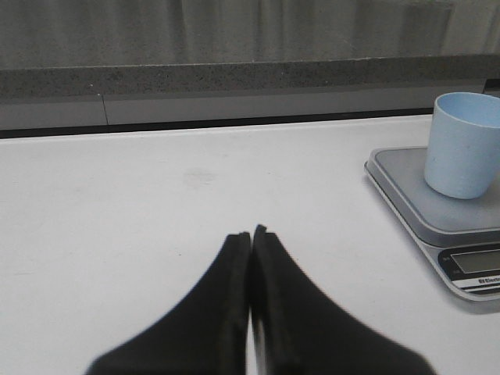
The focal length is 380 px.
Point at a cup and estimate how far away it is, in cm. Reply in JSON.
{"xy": [462, 162], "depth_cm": 34.2}
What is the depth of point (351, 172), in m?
0.473
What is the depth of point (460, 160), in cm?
34.3
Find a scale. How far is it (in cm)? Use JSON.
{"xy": [455, 232], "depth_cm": 33.3}
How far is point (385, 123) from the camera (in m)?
0.586
